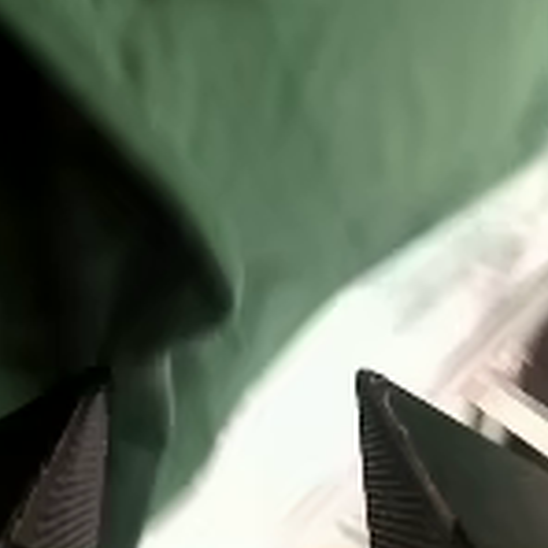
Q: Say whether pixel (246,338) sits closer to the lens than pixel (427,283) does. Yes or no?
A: yes
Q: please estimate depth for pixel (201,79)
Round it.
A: 24 cm
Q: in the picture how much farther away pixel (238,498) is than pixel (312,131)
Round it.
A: 5 cm
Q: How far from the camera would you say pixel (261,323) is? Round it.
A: 31 cm
